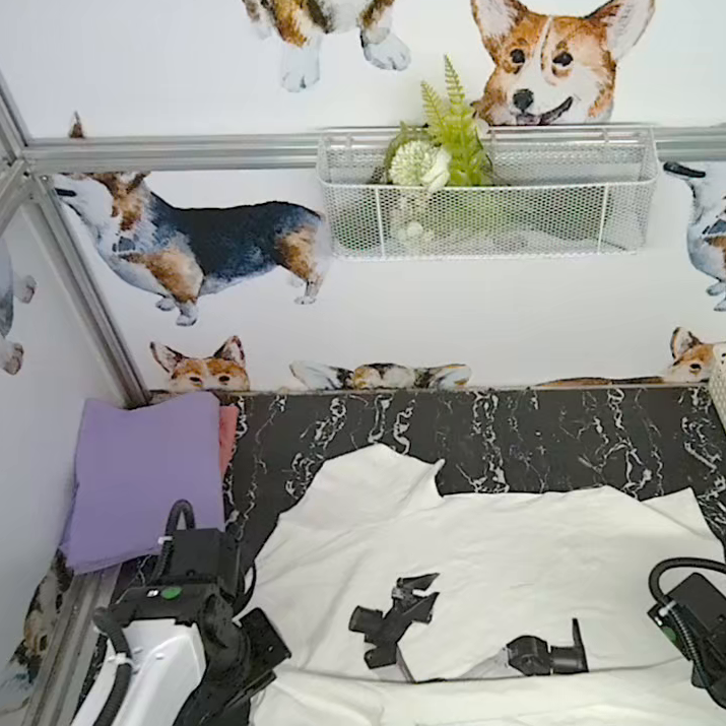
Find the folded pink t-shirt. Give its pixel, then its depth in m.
(228, 415), 1.182 m
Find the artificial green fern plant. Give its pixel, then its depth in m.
(437, 177), 0.827 m
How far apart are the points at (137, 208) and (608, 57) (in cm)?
63.4
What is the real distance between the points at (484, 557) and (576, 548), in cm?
12.8
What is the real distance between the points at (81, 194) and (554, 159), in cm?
62.0
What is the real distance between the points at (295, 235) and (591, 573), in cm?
61.9
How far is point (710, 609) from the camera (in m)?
0.68
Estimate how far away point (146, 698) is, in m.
0.52
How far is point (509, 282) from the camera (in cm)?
112.5
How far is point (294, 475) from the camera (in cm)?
113.8
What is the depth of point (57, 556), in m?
1.03
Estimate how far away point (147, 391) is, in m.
1.26
